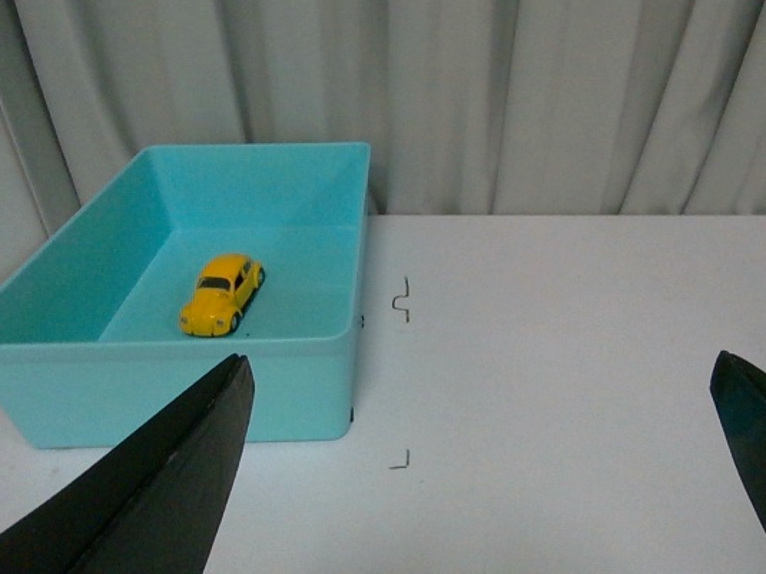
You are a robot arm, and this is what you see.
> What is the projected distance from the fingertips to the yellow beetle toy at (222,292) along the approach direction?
That'd be 31.0 centimetres.
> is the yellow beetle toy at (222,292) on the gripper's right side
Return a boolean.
false
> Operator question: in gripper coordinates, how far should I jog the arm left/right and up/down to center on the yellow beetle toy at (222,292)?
Shift 17.3 centimetres to the left and 20.6 centimetres down.
